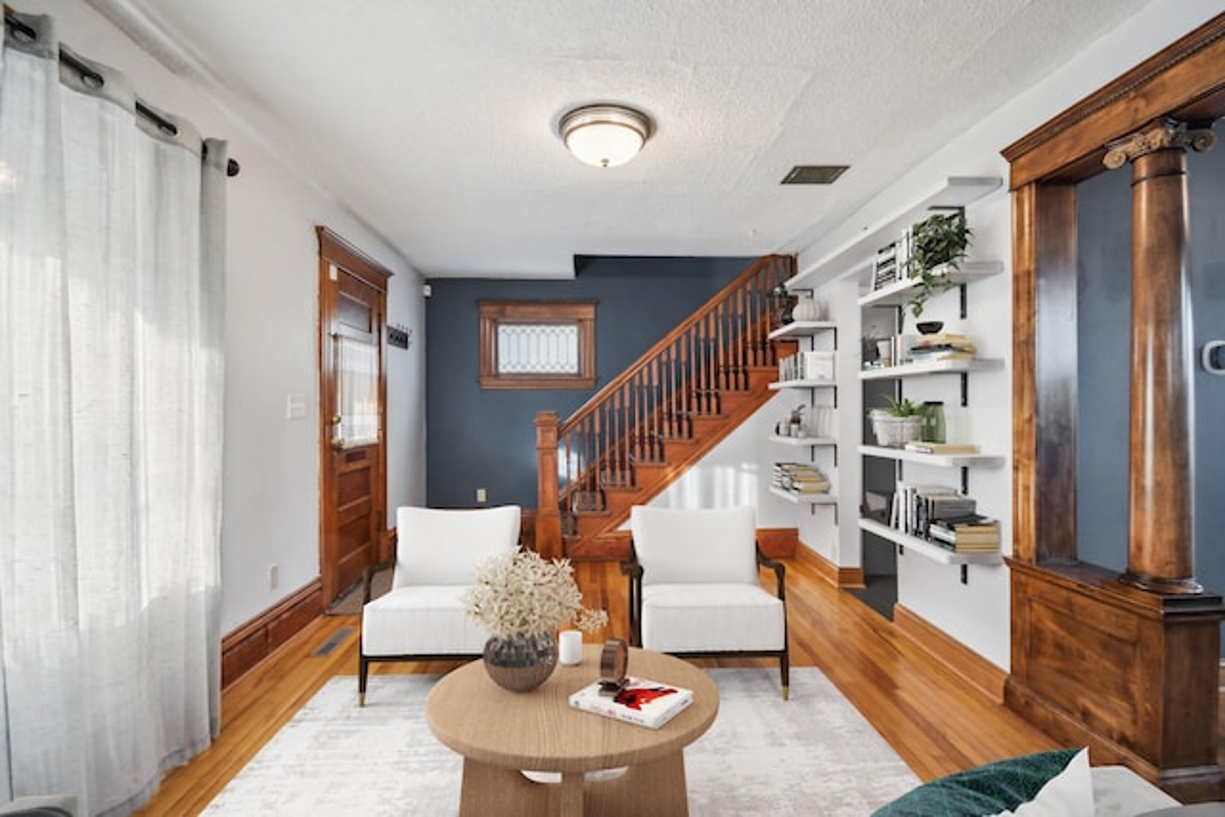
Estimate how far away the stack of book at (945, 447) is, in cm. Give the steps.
Endpoints: (904, 446), (978, 450)
Actual span: about 37.0 cm
Span in pixels = sqrt((978 - 904)^2 + (450 - 446)^2) = 74 px
Focal length: about 660 px
Distance = focal length * actual span / span in pixels = 660 * 37.0 / 74 = 330.0 cm
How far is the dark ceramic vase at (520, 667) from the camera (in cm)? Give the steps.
Endpoints: (483, 662), (557, 662)
Actual span: about 24.8 cm
Span in pixels = 557 - 483 = 74 px
Distance = focal length * actual span / span in pixels = 660 * 24.8 / 74 = 221.2 cm
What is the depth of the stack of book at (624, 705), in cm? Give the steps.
Endpoints: (568, 700), (693, 694)
Actual span: about 39.1 cm
Span in pixels = sqrt((693 - 568)^2 + (700 - 694)^2) = 125 px
Distance = focal length * actual span / span in pixels = 660 * 39.1 / 125 = 206.4 cm
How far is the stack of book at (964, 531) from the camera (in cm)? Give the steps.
Endpoints: (927, 533), (1000, 533)
Actual span: about 34.6 cm
Span in pixels = 1000 - 927 = 73 px
Distance = focal length * actual span / span in pixels = 660 * 34.6 / 73 = 312.8 cm
